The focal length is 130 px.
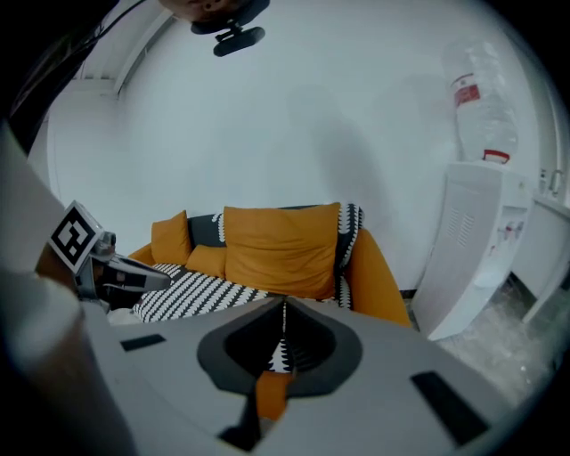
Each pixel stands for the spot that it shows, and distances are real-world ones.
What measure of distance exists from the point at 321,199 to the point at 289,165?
0.215 m

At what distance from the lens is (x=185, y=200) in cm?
88.7

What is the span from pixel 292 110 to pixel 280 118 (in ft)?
0.206

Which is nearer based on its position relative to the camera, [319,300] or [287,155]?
[319,300]

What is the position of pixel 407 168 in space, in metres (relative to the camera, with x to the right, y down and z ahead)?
(0.496, -0.248, 0.418)

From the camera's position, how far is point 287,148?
0.545m

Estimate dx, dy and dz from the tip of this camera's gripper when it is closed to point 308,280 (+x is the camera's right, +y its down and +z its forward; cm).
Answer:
(8.2, 13.3, 35.0)

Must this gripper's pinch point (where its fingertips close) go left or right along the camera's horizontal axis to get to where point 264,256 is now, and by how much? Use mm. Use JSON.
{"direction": "left", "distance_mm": 84}

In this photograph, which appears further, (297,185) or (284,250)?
(297,185)

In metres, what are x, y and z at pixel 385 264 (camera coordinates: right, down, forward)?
(0.289, 0.108, 0.339)

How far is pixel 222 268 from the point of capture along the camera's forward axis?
2.089ft

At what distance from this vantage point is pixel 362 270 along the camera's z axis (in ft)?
1.233

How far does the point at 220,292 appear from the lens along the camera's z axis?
53.7 cm

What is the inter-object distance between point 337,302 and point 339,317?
43.5 cm

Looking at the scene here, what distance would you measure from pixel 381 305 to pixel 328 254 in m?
0.245

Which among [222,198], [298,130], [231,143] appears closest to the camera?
[298,130]

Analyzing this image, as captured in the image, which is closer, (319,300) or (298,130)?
(319,300)

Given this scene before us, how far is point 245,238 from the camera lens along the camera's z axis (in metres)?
0.550

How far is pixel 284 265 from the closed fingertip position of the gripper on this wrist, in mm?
387

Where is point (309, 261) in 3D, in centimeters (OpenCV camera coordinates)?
(7.8, 11.6, 46.2)

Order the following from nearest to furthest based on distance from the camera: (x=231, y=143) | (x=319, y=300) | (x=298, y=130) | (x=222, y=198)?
(x=319, y=300), (x=298, y=130), (x=231, y=143), (x=222, y=198)

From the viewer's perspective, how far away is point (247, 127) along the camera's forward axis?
54.9cm

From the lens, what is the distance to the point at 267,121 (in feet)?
1.686

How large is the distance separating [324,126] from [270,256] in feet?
1.881

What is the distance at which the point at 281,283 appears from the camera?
0.484 m

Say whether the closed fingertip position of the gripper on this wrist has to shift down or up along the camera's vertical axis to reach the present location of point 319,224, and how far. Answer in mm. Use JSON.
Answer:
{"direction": "up", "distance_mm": 66}

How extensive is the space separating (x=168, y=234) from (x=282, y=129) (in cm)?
103.4
